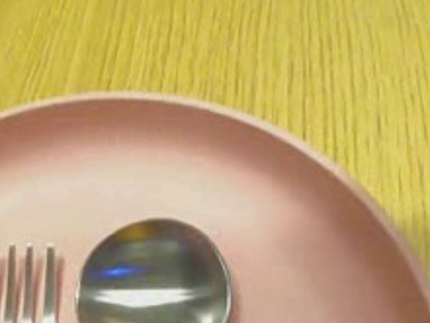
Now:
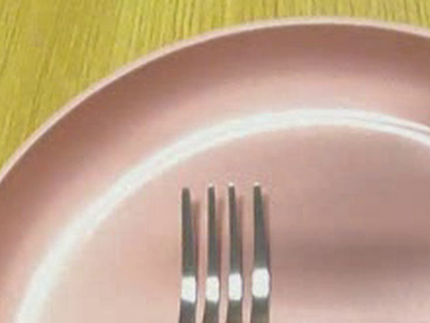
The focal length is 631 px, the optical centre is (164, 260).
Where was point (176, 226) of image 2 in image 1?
out of view
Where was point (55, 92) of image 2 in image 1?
out of view
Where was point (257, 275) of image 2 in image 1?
out of view
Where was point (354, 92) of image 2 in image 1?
[148, 161]
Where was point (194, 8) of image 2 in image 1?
[39, 81]
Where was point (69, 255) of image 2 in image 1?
out of view
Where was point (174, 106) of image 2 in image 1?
out of view
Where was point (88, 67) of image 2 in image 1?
out of view
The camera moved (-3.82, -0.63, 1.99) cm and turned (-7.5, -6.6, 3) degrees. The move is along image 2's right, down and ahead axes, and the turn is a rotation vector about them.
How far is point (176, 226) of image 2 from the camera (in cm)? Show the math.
Same point in image 1: out of view, so can't triangulate
Depth ≈ 17.6 cm
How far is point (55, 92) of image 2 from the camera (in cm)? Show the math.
Same point in image 1: out of view, so can't triangulate
Depth ≈ 21.5 cm
